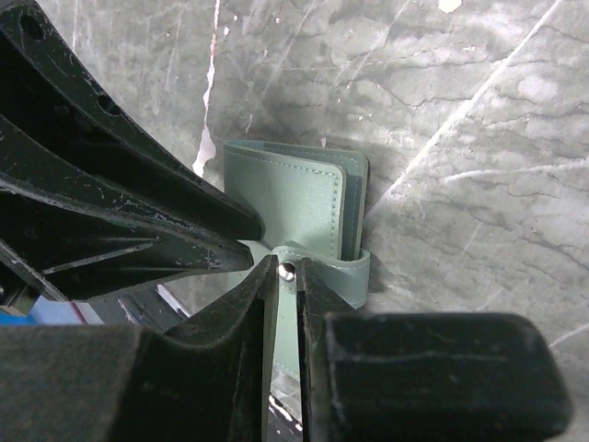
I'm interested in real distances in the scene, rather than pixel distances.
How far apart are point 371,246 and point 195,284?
0.502ft

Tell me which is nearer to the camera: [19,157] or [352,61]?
[19,157]

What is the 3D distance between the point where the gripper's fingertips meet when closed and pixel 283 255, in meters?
0.006

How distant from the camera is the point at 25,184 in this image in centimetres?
10.8

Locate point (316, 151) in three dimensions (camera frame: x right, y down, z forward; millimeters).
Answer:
(6, -28, 154)

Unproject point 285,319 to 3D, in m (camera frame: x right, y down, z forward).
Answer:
(-0.007, 0.048, 0.171)

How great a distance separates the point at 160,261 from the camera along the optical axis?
0.512 ft

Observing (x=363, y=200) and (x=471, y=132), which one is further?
(x=363, y=200)

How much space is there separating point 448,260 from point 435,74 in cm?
6.7

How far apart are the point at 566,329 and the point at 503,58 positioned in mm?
88

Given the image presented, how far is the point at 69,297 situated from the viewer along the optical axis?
0.150 m

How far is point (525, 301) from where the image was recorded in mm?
121

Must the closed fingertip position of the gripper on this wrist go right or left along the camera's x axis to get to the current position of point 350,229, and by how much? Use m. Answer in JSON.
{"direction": "right", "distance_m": 0.023}

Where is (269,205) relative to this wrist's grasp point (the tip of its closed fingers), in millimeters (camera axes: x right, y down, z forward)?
(-11, -22, 12)

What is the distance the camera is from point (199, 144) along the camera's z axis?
21.9 centimetres

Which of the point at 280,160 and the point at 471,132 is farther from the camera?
the point at 280,160

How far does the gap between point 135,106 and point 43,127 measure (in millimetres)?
132

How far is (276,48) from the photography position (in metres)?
0.164

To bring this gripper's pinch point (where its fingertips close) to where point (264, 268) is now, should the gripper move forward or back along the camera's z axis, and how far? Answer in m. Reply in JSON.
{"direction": "back", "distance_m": 0.022}

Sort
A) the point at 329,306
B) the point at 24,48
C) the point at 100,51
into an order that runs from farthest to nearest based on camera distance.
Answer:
the point at 100,51, the point at 24,48, the point at 329,306

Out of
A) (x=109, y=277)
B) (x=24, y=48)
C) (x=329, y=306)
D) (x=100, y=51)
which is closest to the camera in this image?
(x=329, y=306)

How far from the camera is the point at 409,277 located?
147 millimetres

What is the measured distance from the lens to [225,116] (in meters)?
0.197

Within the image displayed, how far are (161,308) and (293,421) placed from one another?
0.149 meters

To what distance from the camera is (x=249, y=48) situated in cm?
17.5

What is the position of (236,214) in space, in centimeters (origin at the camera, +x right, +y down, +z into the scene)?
(-2.9, -0.2, 16.2)

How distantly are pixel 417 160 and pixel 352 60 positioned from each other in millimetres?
48
